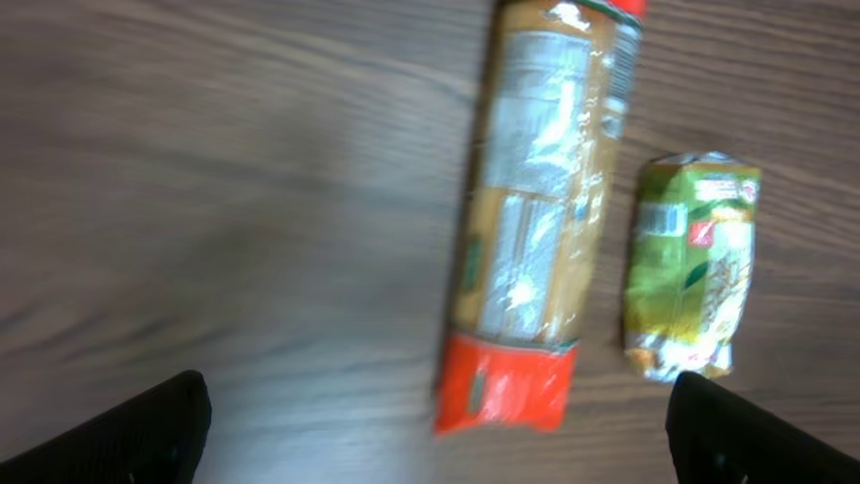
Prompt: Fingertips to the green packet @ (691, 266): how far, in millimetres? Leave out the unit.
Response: 226

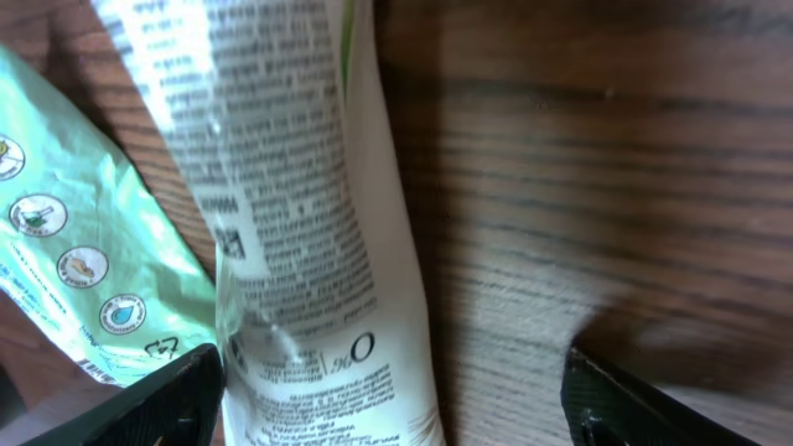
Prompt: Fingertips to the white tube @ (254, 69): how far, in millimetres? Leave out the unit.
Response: 71

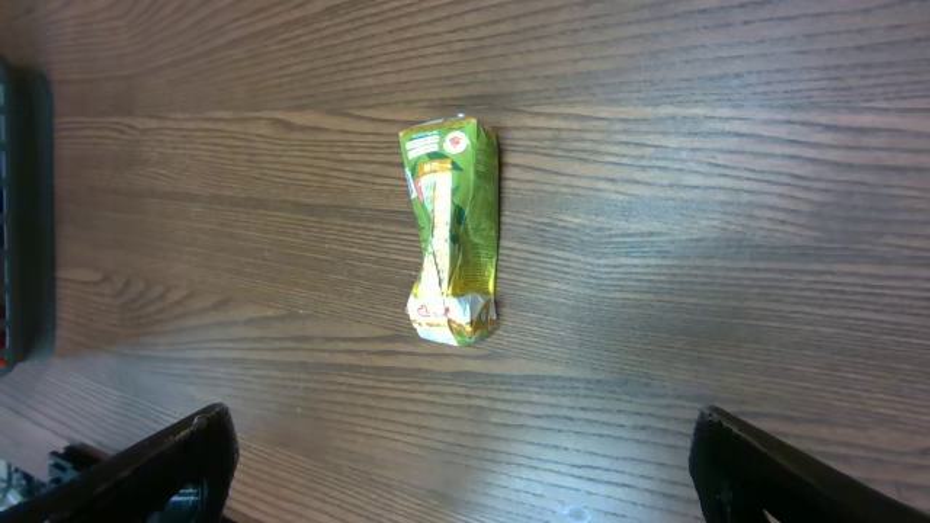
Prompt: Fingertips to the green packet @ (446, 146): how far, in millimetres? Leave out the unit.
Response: 212

